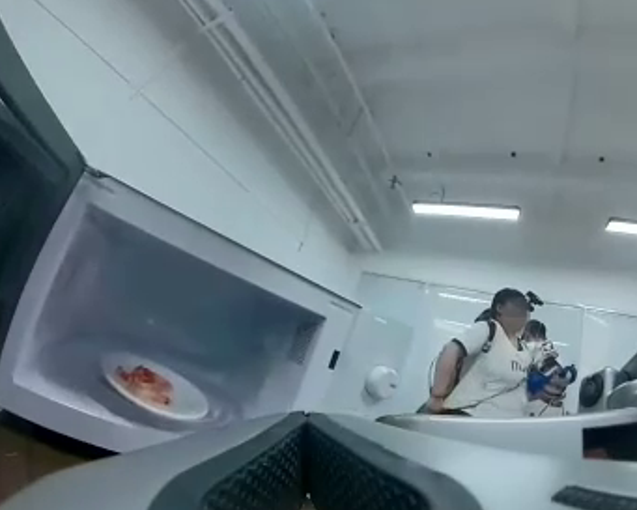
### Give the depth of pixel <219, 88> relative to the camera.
Maybe 2.30 m.

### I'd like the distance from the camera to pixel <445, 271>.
It's roughly 3.70 m from the lens.

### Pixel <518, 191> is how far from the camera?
I'd say 3.15 m.

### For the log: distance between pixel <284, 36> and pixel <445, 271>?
Just about 3.37 m.

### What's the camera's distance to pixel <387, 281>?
4.00 m.

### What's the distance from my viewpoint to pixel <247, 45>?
Approximately 1.85 m.

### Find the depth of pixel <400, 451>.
I'd say 0.07 m.

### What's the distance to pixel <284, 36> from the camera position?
Estimated at 2.20 m.

